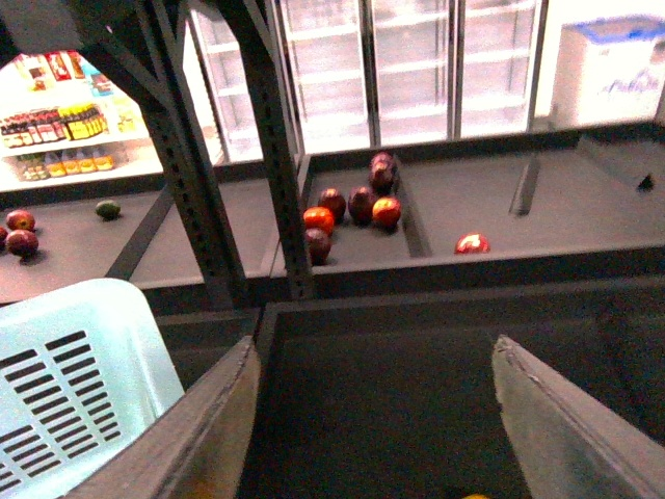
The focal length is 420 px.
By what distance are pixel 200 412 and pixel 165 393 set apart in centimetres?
26.4

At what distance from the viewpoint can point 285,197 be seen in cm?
71.8

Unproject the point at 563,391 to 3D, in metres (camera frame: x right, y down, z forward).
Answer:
(0.043, 0.025, 0.076)

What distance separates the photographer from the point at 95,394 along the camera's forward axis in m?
0.331

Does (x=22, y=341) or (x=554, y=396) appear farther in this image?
(x=22, y=341)

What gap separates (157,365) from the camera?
0.302 meters

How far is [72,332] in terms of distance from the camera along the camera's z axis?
300 millimetres

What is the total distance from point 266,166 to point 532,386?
64.9cm

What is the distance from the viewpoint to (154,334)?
0.303 m

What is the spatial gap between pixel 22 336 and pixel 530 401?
0.328 meters

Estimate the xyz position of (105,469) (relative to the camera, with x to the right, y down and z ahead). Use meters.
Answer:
(-0.034, 0.032, 0.061)

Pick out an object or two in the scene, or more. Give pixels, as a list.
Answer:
- avocado [107,208]

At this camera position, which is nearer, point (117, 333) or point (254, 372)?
point (254, 372)

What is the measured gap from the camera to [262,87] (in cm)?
63.0

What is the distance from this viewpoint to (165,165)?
0.634 m

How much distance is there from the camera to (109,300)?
30.0 centimetres

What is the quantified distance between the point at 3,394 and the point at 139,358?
100mm

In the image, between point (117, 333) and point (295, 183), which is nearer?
point (117, 333)
